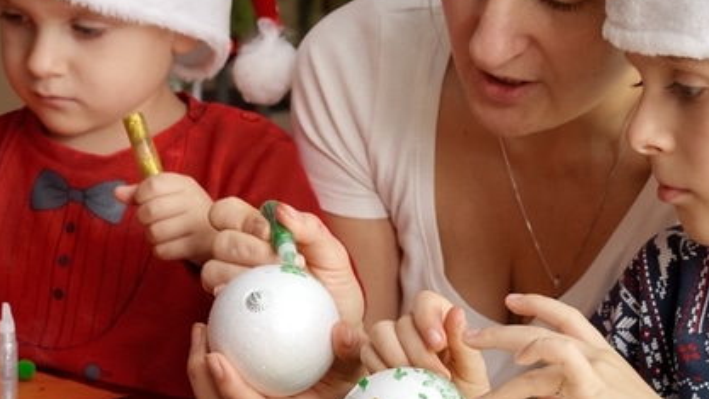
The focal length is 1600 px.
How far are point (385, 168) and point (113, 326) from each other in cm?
35

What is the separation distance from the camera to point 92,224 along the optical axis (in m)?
1.73

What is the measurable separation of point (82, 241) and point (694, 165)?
726mm

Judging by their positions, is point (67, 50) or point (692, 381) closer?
point (692, 381)

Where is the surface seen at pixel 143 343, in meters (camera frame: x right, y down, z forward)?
(-0.22, 0.15, 1.68)

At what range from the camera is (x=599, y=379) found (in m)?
1.14

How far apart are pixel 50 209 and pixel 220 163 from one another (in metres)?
0.19

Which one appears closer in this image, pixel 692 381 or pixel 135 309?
pixel 692 381

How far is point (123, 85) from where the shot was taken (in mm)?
1721

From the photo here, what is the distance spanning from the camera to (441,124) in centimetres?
183

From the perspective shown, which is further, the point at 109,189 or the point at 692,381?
the point at 109,189

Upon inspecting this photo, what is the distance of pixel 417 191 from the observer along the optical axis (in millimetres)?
1792

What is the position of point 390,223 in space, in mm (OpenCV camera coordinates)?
(41, 27, 1835)

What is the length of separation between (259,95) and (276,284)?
22.5 inches

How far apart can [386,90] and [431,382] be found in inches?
30.0

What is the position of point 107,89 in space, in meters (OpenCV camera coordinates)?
(-0.26, -0.12, 1.71)

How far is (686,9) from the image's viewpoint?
4.04ft

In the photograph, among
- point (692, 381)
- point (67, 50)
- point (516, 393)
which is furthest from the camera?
point (67, 50)

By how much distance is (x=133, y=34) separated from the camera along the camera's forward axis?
1715mm

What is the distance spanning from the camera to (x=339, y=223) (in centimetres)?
182

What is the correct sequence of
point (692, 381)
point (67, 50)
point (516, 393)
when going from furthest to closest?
point (67, 50), point (692, 381), point (516, 393)

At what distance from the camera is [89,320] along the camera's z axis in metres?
1.70

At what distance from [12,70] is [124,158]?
0.16m
